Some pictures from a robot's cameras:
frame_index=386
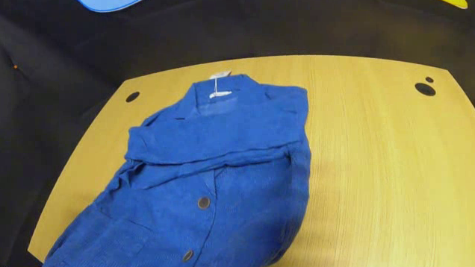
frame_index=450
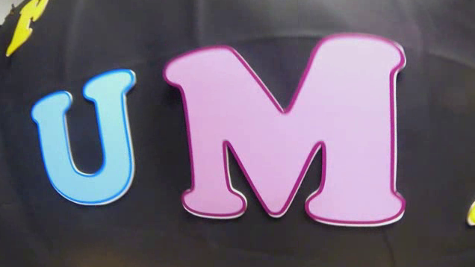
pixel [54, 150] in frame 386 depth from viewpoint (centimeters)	83.4
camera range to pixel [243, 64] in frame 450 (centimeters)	34.3
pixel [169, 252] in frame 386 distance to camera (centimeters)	27.9
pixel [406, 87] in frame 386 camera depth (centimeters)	50.3
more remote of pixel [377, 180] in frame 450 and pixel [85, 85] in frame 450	pixel [85, 85] in frame 450
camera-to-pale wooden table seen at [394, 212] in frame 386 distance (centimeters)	30.5
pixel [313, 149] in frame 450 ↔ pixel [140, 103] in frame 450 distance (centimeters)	30.0
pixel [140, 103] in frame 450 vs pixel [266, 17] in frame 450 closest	pixel [266, 17] in frame 450
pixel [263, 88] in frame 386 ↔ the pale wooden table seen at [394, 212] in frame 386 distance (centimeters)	36.6
